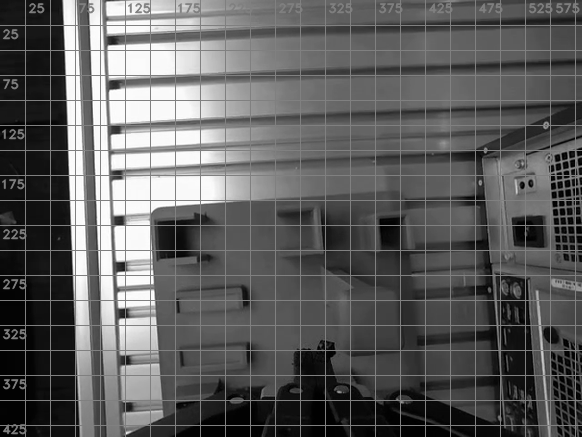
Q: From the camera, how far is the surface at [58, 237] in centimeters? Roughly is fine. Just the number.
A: 113
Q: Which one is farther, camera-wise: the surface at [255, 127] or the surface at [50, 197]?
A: surface at [50, 197]
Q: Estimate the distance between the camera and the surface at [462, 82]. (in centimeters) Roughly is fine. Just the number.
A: 32
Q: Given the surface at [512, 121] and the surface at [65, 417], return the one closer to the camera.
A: surface at [512, 121]
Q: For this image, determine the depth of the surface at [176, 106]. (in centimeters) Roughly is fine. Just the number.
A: 31
